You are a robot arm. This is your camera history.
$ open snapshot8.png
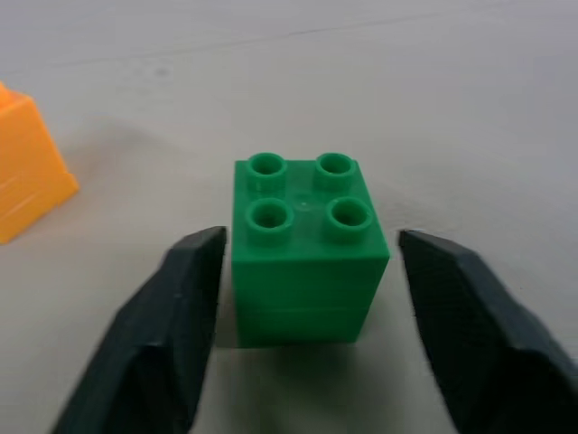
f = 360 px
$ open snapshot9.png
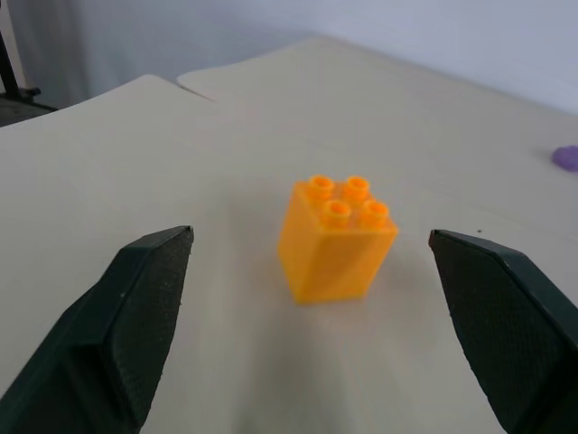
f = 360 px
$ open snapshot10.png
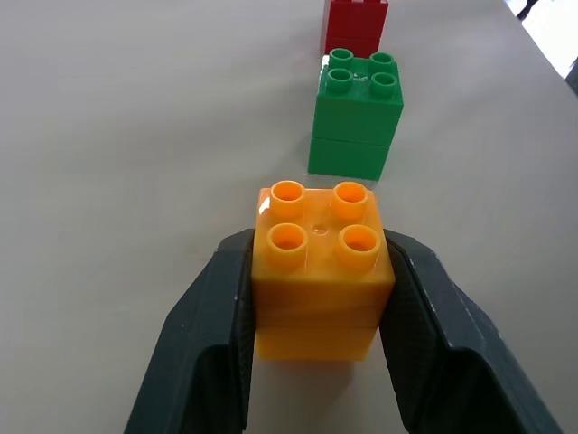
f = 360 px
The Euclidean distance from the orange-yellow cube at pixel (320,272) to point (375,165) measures 0.089 meters.
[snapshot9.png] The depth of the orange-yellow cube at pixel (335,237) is 0.141 meters.
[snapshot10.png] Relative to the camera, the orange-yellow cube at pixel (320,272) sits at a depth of 0.077 meters.
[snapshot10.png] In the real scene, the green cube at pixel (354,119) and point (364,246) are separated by 0.074 meters, point to point.
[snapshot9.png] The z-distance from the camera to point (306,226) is 0.152 meters.
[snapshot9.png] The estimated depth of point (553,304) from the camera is 0.063 meters.
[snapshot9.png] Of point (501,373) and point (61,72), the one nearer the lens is point (501,373).
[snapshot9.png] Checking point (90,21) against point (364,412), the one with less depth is point (364,412).
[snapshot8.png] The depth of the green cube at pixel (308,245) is 0.077 meters.
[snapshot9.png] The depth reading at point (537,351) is 0.062 meters.
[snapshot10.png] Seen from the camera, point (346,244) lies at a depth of 0.081 meters.
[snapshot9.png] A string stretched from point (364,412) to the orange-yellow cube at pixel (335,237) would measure 0.062 meters.
